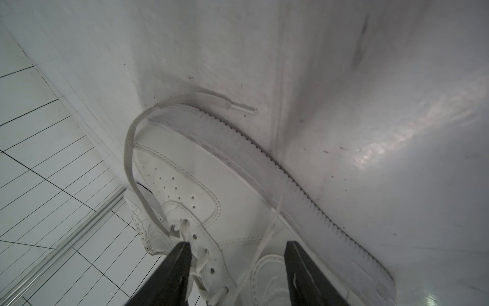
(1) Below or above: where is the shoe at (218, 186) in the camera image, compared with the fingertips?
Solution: Above
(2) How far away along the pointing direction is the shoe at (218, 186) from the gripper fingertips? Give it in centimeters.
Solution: 3.6 cm
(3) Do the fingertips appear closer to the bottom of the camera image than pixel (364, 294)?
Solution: No
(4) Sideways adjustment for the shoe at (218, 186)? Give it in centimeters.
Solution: Left 1.5 cm
